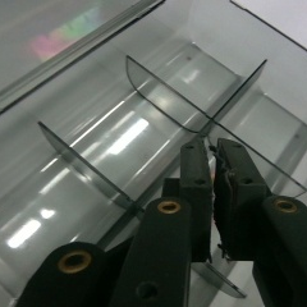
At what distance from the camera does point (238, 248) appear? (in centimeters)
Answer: Point (238, 248) sits about 7.5 centimeters away.
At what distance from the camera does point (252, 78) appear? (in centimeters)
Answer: Point (252, 78) sits about 16.9 centimeters away.
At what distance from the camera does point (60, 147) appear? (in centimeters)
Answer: Point (60, 147) sits about 14.4 centimeters away.
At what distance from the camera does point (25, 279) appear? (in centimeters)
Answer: Point (25, 279) sits about 12.8 centimeters away.
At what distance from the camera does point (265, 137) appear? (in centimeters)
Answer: Point (265, 137) sits about 16.8 centimeters away.
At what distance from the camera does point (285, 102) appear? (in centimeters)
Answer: Point (285, 102) sits about 17.5 centimeters away.
